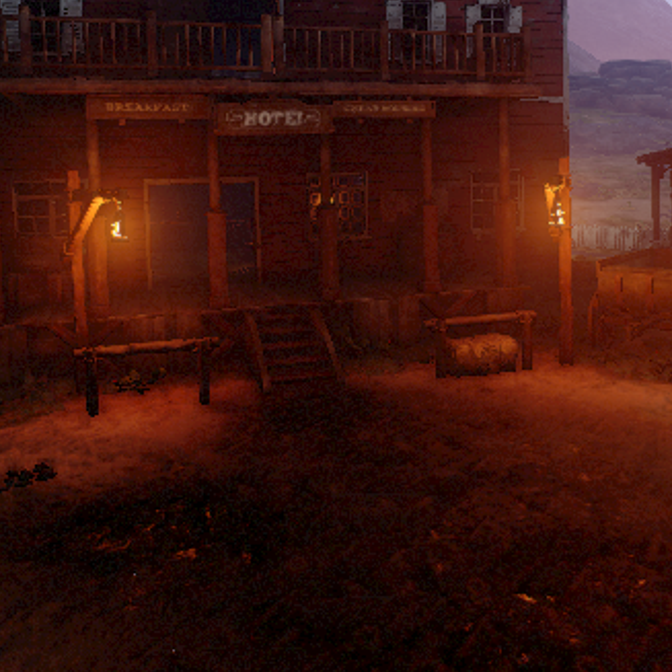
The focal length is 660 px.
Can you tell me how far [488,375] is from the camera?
1074 cm

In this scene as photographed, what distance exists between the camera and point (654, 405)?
9.13 metres

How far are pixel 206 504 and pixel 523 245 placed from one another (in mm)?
11636

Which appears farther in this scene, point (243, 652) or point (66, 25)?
point (66, 25)

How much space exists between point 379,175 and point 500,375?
6.01 metres

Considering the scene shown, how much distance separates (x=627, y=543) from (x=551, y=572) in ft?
2.79

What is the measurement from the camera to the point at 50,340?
10906mm

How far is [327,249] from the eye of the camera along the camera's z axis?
11798 mm

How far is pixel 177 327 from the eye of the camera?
11.2 meters

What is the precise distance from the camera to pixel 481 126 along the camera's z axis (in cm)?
1513

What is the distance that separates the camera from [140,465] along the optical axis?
7.63 metres

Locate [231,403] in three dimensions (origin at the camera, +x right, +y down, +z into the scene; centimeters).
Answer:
(-149, 90, 963)

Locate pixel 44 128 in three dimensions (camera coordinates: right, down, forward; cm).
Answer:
(-583, -414, 1248)

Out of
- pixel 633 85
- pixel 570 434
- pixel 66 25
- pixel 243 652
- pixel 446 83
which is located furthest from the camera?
pixel 633 85

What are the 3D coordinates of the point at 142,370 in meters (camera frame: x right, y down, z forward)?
(-3.22, 0.52, 11.18)

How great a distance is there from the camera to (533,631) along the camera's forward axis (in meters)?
4.88

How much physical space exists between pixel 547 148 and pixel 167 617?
46.1ft

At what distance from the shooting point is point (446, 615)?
5.07 meters

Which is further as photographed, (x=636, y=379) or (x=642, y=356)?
(x=642, y=356)

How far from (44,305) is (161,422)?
4734 millimetres

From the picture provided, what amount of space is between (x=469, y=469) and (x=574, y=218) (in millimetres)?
30217

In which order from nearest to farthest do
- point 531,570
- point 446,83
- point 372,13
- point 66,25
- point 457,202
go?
point 531,570 < point 446,83 < point 66,25 < point 372,13 < point 457,202
